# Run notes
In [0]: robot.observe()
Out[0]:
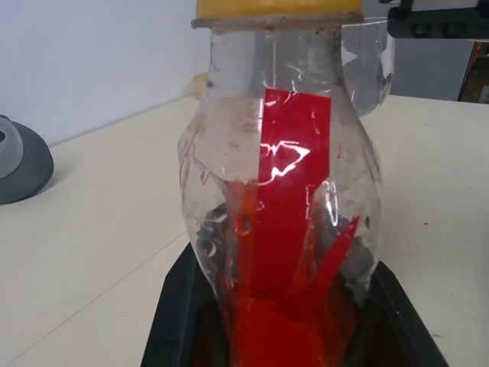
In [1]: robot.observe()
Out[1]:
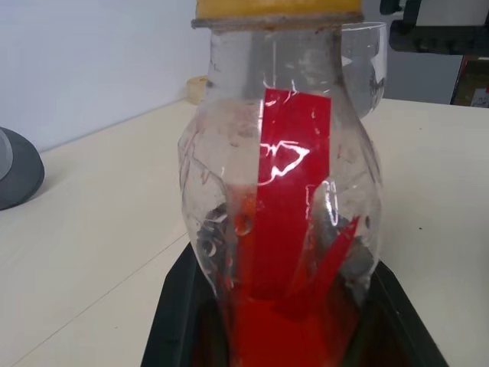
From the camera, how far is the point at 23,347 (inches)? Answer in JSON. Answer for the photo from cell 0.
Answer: {"value_in": 8.6}
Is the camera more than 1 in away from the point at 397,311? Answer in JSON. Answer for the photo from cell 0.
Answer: {"value": true}
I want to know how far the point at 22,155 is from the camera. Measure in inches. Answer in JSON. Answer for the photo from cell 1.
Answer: {"value_in": 14.5}
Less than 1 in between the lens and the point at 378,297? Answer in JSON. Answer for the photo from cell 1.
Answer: {"value": false}
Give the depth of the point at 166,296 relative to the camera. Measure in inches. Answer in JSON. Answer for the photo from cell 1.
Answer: {"value_in": 2.5}
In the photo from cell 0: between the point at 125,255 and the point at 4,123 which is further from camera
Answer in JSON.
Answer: {"value": "point at 4,123"}
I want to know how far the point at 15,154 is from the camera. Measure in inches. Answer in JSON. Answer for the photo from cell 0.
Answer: {"value_in": 14.2}
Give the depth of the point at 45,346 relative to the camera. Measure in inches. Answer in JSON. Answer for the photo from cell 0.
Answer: {"value_in": 8.5}
